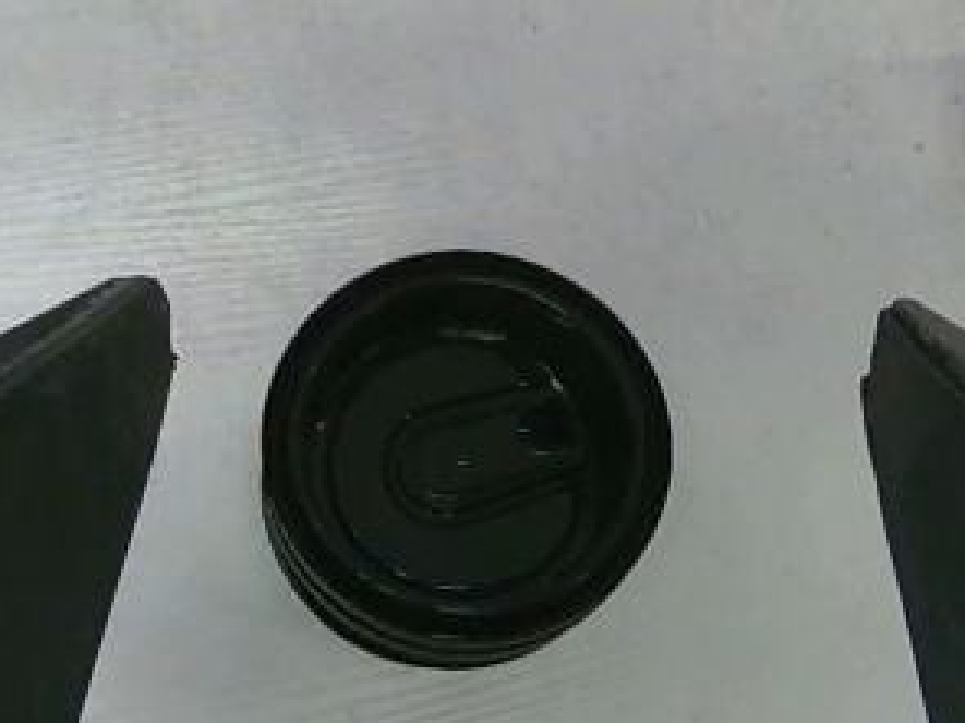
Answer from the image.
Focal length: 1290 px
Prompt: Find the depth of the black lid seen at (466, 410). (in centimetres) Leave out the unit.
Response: 29.8

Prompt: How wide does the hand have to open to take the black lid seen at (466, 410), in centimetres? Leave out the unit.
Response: 8.8

